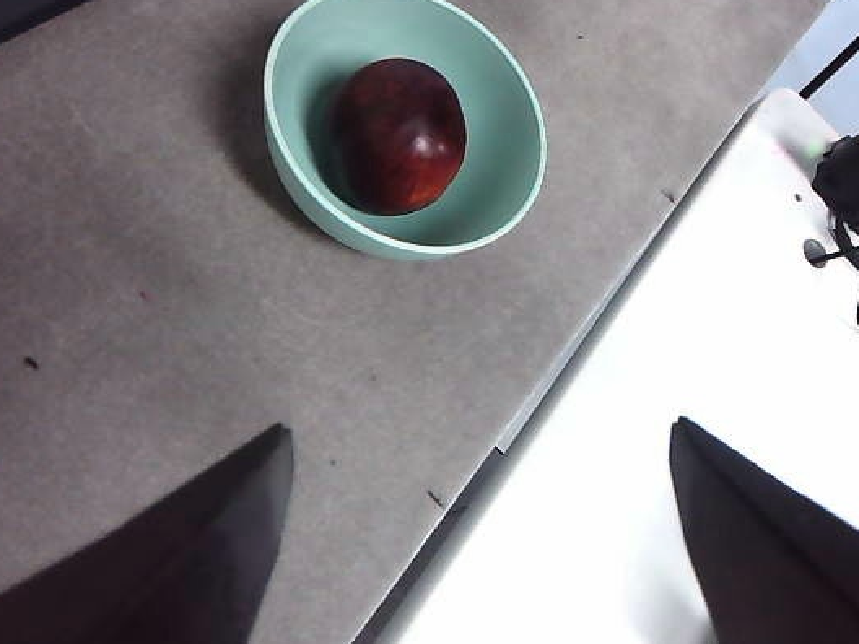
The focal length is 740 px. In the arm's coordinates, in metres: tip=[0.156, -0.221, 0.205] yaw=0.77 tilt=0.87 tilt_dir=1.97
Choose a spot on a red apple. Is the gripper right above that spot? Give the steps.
Red apple: at (397, 140)
Going straight down, the gripper lands at: (291, 535)
Offset right in the picture ≈ 0.015 m
Offset up in the picture ≈ 0.142 m
Picture right, in the arm's axes = (cos(yaw), sin(yaw)) = (cos(0.77), sin(0.77)) = (0.718, 0.696)
Picture up, in the arm's axes = (-sin(yaw), cos(yaw)) = (-0.696, 0.718)
Move = offset right × picture right + offset up × picture up = 0.015 × (0.718, 0.696) + 0.142 × (-0.696, 0.718) = (-0.088, 0.112) m
New position = tip + move = (0.156, -0.221) + (-0.088, 0.112) = (0.068, -0.109) m
Length of the move = √((-0.088)² + 0.112²) = 0.142 m
Lined up (within 0.02 m)? 0.142 ≥ 0.02, so no
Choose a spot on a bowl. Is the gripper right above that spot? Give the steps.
Bowl: at (353, 26)
Going straight down, the gripper lands at: (291, 535)
Offset right in the picture ≈ -0.003 m
Offset up in the picture ≈ 0.204 m
Picture right, in the arm's axes = (cos(yaw), sin(yaw)) = (cos(0.77), sin(0.77)) = (0.718, 0.696)
Picture up, in the arm's axes = (-sin(yaw), cos(yaw)) = (-0.696, 0.718)
Move = offset right × picture right + offset up × picture up = -0.003 × (0.718, 0.696) + 0.204 × (-0.696, 0.718) = (-0.144, 0.144) m
New position = tip + move = (0.156, -0.221) + (-0.144, 0.144) = (0.012, -0.077) m
Length of the move = √((-0.144)² + 0.144²) = 0.204 m
Lined up (within 0.02 m)? 0.204 ≥ 0.02, so no
